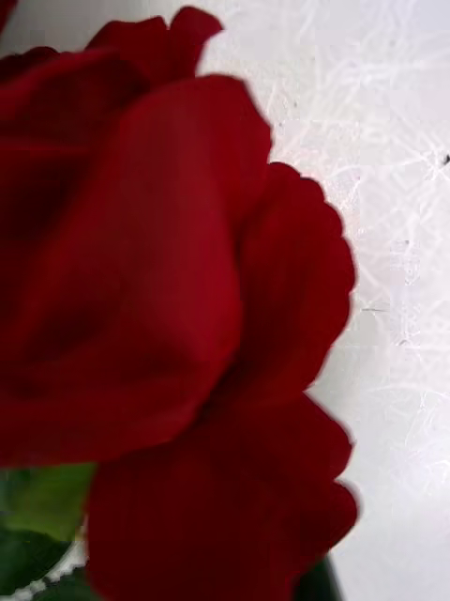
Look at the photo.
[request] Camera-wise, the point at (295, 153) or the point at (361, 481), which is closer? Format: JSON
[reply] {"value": "point at (295, 153)"}
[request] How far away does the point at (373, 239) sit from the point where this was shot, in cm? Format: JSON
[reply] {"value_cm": 9.2}
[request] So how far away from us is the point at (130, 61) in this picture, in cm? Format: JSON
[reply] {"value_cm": 7.6}
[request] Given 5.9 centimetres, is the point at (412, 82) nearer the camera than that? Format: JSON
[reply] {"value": false}
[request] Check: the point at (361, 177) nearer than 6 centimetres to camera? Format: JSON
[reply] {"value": false}
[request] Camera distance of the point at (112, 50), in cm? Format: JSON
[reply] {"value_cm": 7.6}
